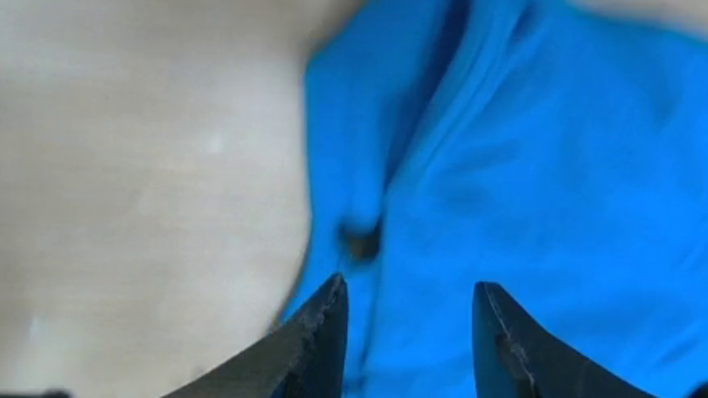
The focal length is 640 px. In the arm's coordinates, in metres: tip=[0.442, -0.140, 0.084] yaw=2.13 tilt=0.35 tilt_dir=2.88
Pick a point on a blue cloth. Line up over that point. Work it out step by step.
Blue cloth: at (702, 215)
Spot straight below the gripper: (359, 143)
Gap right in the picture ≈ 0.139 m
Gap up in the picture ≈ -0.053 m
Picture right, in the arm's axes = (cos(yaw), sin(yaw)) = (cos(2.13), sin(2.13)) = (-0.531, 0.848)
Picture up, in the arm's axes = (-sin(yaw), cos(yaw)) = (-0.848, -0.531)
Move = gap right · picture right + gap up · picture up = 0.139 · (-0.531, 0.848) + (-0.053) · (-0.848, -0.531) = (-0.029, 0.146) m
Target = tip + move = (0.442, -0.140) + (-0.029, 0.146) = (0.413, 0.006) m
Length of the move = √((-0.029)² + 0.146²) = 0.149 m
Lined up before the move (within 0.02 m)? 0.149 ≥ 0.02, so no
